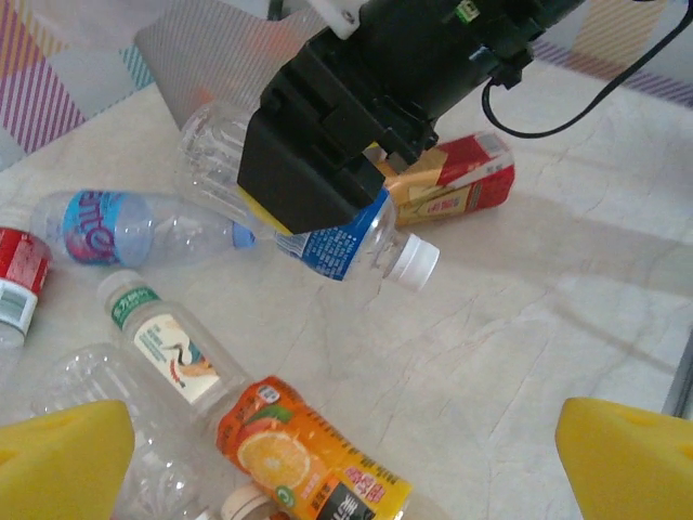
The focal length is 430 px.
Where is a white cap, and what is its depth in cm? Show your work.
Position in the image: (413, 270)
Edges: (403, 285), (427, 241)
Apparent size = sqrt((427 - 403)^2 + (285 - 241)^2) = 50 px
Physical size: about 2.9 cm
Depth = focal length * physical size / apparent size = 430 * 2.9 / 50 = 24.9 cm
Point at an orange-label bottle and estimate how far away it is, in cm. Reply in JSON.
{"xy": [273, 436], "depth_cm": 26.7}
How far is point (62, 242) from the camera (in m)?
0.373
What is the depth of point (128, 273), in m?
0.365
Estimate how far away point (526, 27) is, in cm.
14.8
